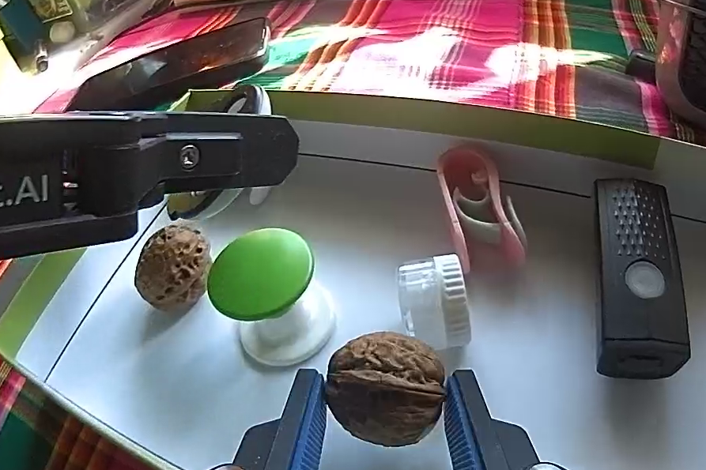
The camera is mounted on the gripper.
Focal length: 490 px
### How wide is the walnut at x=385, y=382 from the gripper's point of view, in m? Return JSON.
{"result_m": 0.028}

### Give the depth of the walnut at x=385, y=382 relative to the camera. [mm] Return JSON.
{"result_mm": 108}

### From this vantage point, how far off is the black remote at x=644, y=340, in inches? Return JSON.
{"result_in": 4.6}

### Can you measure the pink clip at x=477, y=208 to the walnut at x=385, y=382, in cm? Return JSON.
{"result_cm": 7.9}

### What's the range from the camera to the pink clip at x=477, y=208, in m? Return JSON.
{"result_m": 0.163}

